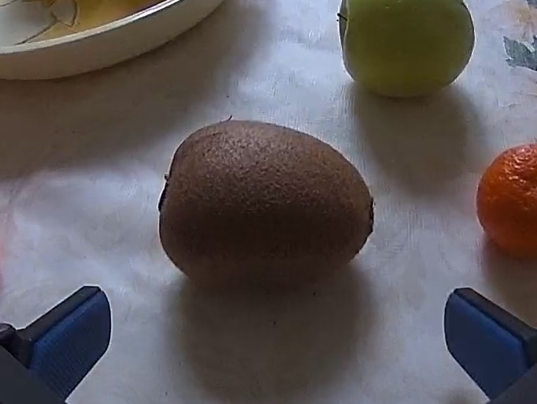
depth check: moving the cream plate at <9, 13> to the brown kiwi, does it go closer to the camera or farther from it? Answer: Closer.
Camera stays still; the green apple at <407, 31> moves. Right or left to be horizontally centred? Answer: Left.
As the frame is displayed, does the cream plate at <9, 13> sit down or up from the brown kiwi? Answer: Up.
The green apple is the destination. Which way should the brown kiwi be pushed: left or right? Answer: Right.
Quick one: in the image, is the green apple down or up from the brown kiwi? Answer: Up.
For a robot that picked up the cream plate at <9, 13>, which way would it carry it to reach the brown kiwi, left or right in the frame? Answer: Right.
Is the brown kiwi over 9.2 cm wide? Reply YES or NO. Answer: NO.
